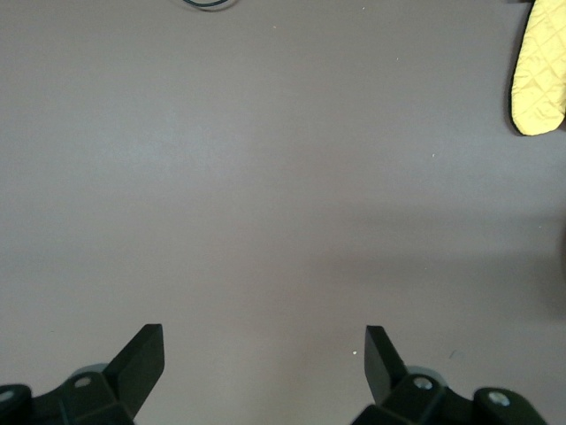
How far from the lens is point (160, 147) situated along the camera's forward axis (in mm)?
608

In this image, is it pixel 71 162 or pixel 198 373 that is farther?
pixel 198 373

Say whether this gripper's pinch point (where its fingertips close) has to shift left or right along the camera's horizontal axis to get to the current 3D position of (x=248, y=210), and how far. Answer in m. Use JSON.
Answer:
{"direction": "left", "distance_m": 0.058}

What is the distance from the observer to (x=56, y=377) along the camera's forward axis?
0.653 m

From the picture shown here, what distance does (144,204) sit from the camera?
619mm

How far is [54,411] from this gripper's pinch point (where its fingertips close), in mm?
87

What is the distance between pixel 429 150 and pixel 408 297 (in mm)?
271

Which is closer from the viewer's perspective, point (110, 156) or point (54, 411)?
point (54, 411)

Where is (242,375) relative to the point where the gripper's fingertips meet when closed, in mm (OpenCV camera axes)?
(-72, 243, 489)

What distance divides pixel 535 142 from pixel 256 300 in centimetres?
58.1

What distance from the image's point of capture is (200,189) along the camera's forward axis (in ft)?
2.019

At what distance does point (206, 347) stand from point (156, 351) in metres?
0.546

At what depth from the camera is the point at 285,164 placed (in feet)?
2.002

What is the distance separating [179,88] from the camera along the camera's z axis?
0.598 meters

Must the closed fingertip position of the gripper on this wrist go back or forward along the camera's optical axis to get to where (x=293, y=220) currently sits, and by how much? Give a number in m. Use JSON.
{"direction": "forward", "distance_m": 0.456}

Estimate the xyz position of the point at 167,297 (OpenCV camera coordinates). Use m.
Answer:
(-0.220, 0.152, 0.637)

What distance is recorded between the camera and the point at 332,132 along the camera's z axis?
0.605 meters

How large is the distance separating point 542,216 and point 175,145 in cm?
67.9

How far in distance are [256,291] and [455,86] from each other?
51.2 cm

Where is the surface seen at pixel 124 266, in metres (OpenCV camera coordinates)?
(-0.299, 0.093, 0.631)

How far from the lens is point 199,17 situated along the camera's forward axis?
586mm

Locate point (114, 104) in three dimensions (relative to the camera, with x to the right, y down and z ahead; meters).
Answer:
(-0.302, -0.196, 0.600)

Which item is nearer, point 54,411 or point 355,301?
point 54,411

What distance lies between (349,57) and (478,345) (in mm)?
584

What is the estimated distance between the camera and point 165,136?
606 millimetres
